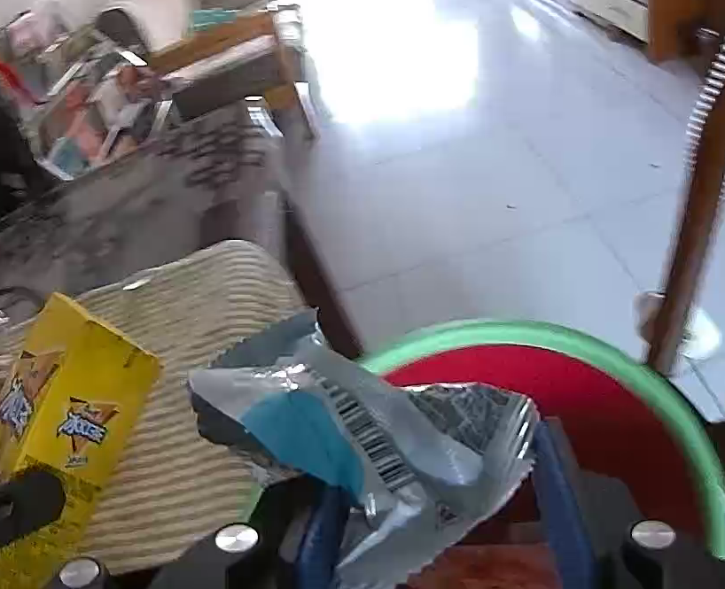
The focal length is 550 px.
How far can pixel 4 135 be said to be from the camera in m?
0.960

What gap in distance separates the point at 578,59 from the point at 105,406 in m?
2.510

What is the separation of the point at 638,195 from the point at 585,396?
1427 mm

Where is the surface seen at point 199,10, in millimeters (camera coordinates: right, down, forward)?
(-1010, -1649, 2811)

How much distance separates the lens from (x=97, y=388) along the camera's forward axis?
17.0 cm

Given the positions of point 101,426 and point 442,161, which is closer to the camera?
point 101,426

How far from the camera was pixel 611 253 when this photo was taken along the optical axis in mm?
1351

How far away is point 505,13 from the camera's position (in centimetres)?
278.7

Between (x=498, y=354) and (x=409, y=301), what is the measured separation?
1146 mm

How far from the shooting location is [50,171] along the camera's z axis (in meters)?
1.162

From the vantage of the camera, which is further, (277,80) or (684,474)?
(277,80)

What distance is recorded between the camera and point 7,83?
1.187 m

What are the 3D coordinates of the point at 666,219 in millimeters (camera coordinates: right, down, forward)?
(858, -219, 1373)

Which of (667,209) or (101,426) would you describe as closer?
(101,426)

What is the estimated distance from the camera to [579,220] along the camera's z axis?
146.7 centimetres

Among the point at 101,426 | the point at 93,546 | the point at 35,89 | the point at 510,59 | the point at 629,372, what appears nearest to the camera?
the point at 101,426

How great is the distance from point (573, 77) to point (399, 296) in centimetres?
135.9

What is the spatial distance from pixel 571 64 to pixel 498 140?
715 millimetres

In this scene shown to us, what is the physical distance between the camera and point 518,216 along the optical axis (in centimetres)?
155.3

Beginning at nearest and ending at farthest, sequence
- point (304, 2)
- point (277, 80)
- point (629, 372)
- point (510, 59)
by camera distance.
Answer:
1. point (629, 372)
2. point (277, 80)
3. point (510, 59)
4. point (304, 2)

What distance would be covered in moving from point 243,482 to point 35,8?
1.911m

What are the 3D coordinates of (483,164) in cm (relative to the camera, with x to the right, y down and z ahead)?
(40.2, -44.4, 178.5)

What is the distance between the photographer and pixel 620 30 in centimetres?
227.8
